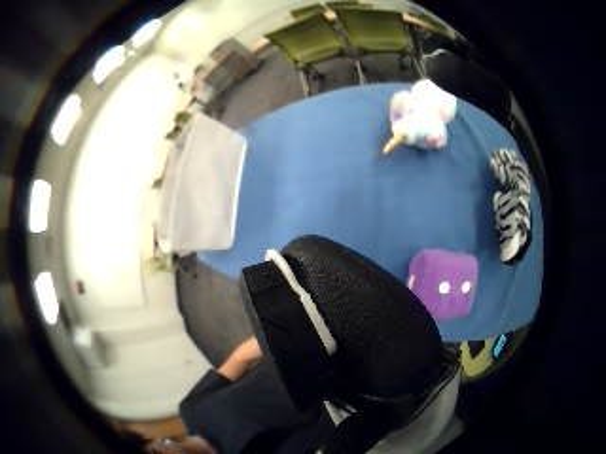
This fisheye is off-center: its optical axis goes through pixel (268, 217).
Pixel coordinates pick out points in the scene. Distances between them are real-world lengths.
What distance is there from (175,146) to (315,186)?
0.456 metres

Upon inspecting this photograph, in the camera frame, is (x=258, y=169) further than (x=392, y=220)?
Yes

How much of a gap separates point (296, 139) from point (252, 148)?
140mm

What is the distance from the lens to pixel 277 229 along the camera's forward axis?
30.2 centimetres

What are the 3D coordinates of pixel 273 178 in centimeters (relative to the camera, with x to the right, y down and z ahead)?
(1.0, -8.7, 32.3)

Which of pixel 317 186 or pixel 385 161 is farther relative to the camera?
pixel 317 186

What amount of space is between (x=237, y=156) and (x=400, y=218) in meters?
0.382

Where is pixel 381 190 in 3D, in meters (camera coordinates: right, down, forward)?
(0.173, -0.042, 0.190)

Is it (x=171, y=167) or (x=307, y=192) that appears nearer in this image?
(x=307, y=192)

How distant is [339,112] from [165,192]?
1.680 feet

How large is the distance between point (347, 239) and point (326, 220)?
0.047m

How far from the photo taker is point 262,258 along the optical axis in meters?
0.319

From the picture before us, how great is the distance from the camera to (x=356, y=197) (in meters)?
0.214

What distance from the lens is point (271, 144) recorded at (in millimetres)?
341

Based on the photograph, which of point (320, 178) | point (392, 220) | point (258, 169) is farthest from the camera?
point (258, 169)

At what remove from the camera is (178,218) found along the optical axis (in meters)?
0.269

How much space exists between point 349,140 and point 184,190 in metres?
0.337

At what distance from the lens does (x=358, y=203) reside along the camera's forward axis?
8.30 inches

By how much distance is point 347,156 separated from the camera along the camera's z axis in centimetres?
22.7

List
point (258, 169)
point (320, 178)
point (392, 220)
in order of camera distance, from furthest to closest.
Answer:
point (258, 169), point (320, 178), point (392, 220)

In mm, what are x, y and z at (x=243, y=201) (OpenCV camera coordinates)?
(-67, -42, 377)

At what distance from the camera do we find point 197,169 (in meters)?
0.300

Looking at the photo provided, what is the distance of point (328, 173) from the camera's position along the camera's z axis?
24.6 cm
